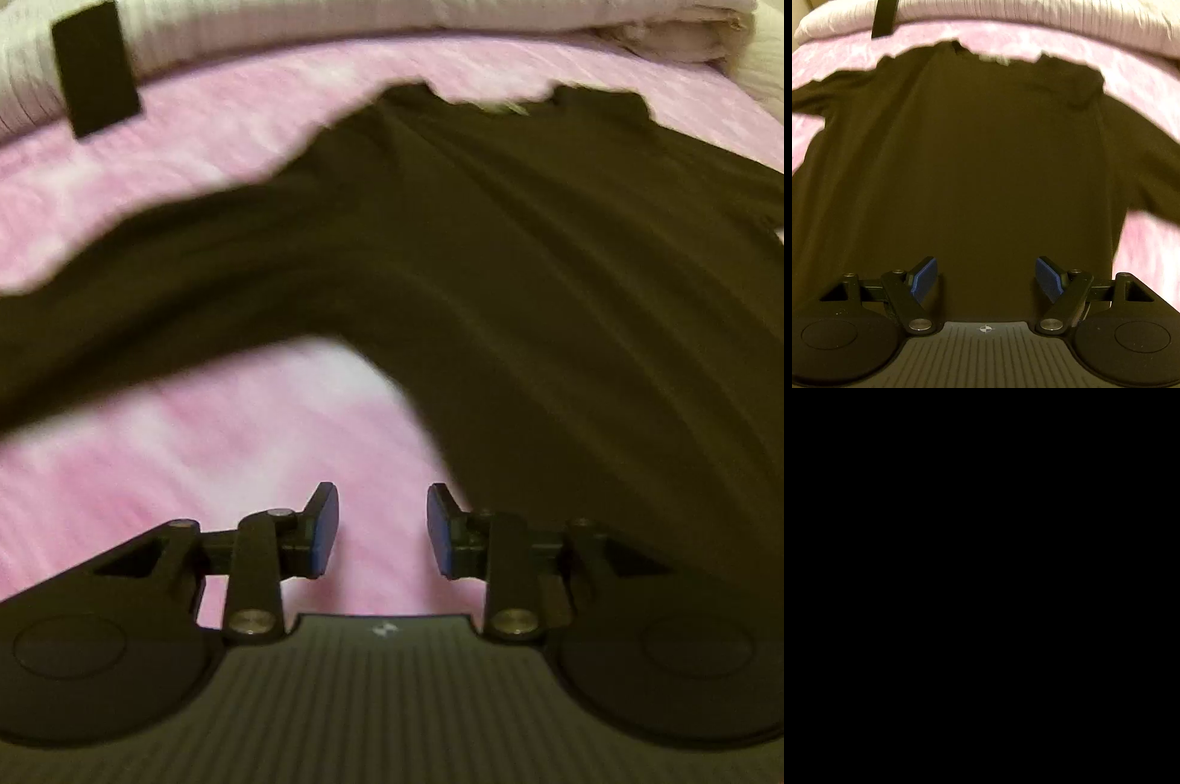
Distance of the black phone seen at (93, 75) from the lens?
Options: 0.296 meters | 0.604 meters | 1.232 meters
Answer: 0.296 meters
From where the camera stands, is pixel (273, 308) or pixel (287, 14) closer?
Options: pixel (287, 14) | pixel (273, 308)
Answer: pixel (273, 308)
Given pixel (377, 286) and pixel (177, 436), return the one closer to the camera.
Options: pixel (377, 286) | pixel (177, 436)
Answer: pixel (177, 436)
Using depth, how far is the black phone seen at (93, 75) from pixel (177, 436)?
Options: 0.210 meters | 0.413 meters | 0.814 meters | 0.107 meters
Answer: 0.413 meters
When you look at this photo, can you tell me which of the two, pixel (371, 133) or pixel (394, 454), is positioned farther away from the camera that took it?
Options: pixel (371, 133) | pixel (394, 454)
Answer: pixel (371, 133)
Please tell me the depth of pixel (62, 294) as seen from the camera.
Options: 0.435 meters | 0.048 meters | 0.209 meters | 0.100 meters
Answer: 0.209 meters
Measure pixel (377, 286) to pixel (62, 294), straight line.
Options: 0.188 meters | 0.536 meters | 0.317 meters
Answer: 0.188 meters
